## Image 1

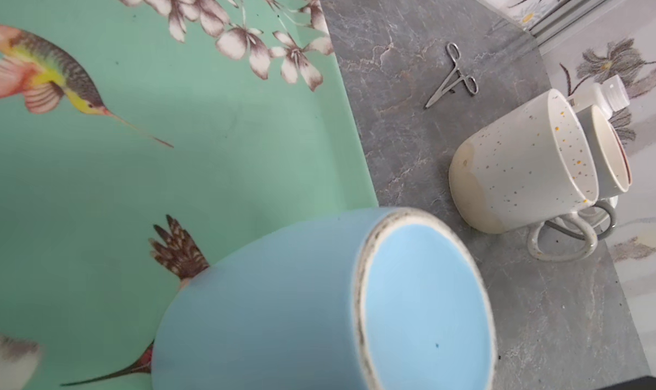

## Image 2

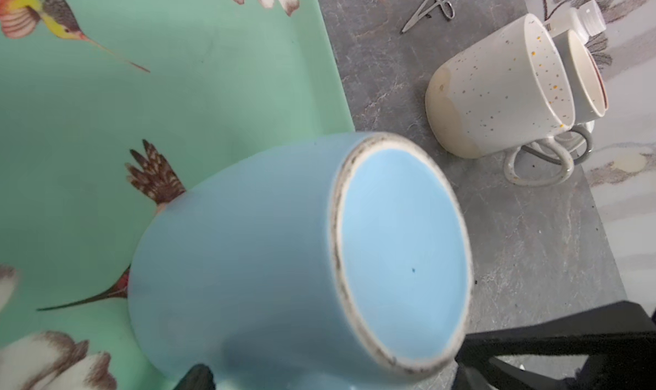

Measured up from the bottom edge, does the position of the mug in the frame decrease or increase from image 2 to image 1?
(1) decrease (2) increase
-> 1
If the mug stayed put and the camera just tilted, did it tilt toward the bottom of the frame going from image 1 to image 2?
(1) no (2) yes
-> 2
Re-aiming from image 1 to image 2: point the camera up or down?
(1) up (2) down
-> 2
